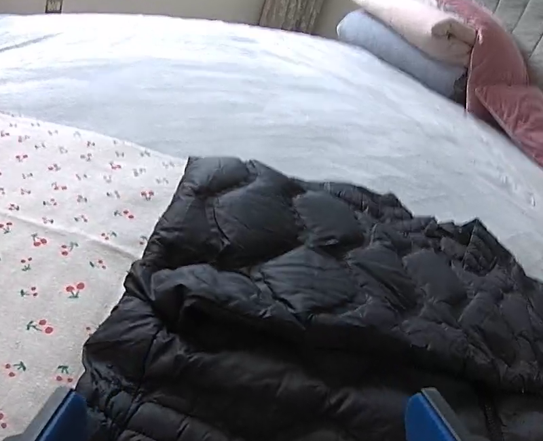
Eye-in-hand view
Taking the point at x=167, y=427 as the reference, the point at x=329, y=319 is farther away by 6.4cm.
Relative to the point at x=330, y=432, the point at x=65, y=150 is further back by 22.5cm.
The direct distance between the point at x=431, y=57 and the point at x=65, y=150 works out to 146.1cm.
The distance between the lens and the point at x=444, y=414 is 9.1cm.
